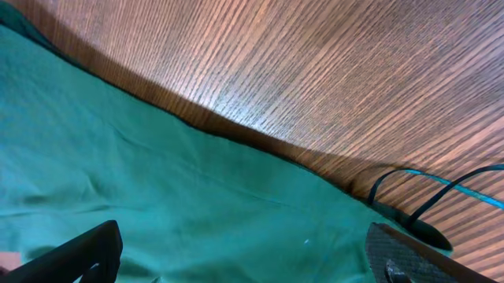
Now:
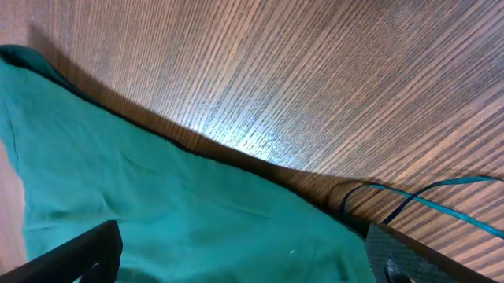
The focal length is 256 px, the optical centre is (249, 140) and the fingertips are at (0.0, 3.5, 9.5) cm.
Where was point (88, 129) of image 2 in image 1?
[76, 100]
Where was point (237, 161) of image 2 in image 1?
[253, 141]
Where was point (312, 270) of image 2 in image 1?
[328, 260]
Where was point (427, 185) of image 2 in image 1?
[469, 171]
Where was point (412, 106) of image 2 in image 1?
[466, 82]
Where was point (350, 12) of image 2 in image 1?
out of view
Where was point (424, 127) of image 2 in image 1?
[476, 107]
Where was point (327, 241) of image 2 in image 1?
[349, 231]
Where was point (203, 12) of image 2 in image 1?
out of view
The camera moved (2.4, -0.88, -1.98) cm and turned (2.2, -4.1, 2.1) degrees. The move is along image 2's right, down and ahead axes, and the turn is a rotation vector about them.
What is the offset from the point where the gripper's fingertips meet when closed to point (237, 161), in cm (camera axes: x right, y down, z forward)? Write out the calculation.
Match in image 1: (253, 141)
Lens distortion: small
With the camera's turn undone = (253, 141) rotated by (-2.2, 4.1, -2.1) degrees = (272, 150)
Parallax in x = 272 - 237 = 35 px
Pixels from centre = 272 - 249 = 23 px
Depth = (focal length * move right - pixels from centre * move ahead) / parallax = (256 * 2.4 - 23 * (-1.98)) / 35 = (614.4 - (-45.54)) / 35 = 659.94 / 35 = 18.9 cm
Right of the camera = (x - centre x) * depth / focal length = (237 - 249) * 18.9 / 256 = -0.9 cm
Down from the camera = (y - centre y) * depth / focal length = (161 - 140) * 18.9 / 256 = 1.6 cm
Offset = (right, down, depth) - fingertips = (-0.9, 1.6, 18.9) - (0.0, 3.5, 9.5) = (-0.9, -1.9, 9.4) cm
Would the fingertips close on that exact spot? no
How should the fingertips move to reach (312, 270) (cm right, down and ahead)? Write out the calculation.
Match in image 1: (328, 260)
Lens distortion: small
With the camera's turn undone = (328, 260) rotated by (-2.2, 4.1, -2.1) degrees = (355, 272)
Parallax in x = 355 - 312 = 43 px
Pixels from centre = 355 - 249 = 106 px
Depth = (focal length * move right - pixels from centre * move ahead) / parallax = (256 * 2.4 - 106 * (-1.98)) / 43 = (614.4 - (-209.88)) / 43 = 824.28 / 43 = 19.2 cm
Right of the camera = (x - centre x) * depth / focal length = (312 - 249) * 19.2 / 256 = 4.7 cm
Down from the camera = (y - centre y) * depth / focal length = (270 - 140) * 19.2 / 256 = 9.8 cm
Offset = (right, down, depth) - fingertips = (4.7, 9.8, 19.2) - (0.0, 3.5, 9.5) = (4.7, 6.3, 9.7) cm
Would the fingertips close on that exact spot? no
